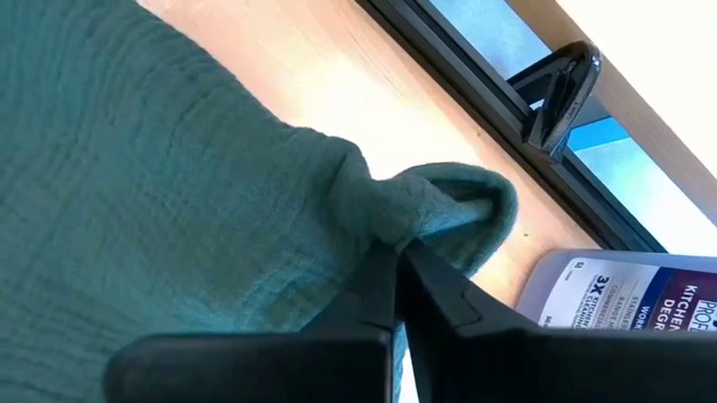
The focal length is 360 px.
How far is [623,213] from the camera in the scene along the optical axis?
0.784ft

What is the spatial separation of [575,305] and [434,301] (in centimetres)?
16.5

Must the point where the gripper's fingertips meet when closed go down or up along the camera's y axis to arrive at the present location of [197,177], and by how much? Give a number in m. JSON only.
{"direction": "up", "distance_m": 0.030}

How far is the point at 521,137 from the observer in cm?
22.2

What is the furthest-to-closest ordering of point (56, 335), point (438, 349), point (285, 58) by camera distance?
point (285, 58) > point (56, 335) > point (438, 349)

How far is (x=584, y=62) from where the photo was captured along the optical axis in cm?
21.5

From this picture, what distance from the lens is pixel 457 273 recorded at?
8.0 centimetres

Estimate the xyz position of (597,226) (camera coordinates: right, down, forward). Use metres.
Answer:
(0.161, 0.017, 0.241)

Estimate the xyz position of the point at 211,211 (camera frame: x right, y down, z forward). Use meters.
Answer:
(-0.068, 0.004, 0.167)

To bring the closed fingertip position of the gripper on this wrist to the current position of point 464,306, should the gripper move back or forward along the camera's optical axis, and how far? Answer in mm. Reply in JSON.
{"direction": "back", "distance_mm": 43}

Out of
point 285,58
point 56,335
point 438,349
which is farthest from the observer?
point 285,58

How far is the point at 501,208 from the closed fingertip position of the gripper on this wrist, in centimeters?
3.7

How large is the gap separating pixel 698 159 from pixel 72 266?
1.273ft

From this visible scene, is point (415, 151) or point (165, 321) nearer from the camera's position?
point (165, 321)

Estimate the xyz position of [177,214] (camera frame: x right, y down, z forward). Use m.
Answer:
(-0.083, 0.006, 0.165)

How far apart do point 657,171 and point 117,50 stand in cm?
34.9

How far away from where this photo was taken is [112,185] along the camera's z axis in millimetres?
161

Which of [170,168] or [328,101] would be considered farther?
[328,101]

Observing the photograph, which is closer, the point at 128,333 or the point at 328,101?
the point at 128,333

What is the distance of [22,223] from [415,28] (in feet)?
0.705

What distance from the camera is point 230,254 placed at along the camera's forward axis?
0.165 m

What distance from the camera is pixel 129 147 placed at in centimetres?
16.1

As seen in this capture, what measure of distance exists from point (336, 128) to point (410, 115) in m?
0.047

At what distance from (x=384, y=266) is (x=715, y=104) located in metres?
0.328

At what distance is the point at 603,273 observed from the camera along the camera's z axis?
19.1cm

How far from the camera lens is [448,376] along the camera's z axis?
0.063 meters

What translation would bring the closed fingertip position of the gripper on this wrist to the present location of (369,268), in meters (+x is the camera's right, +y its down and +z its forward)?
(-0.008, -0.003, -0.026)
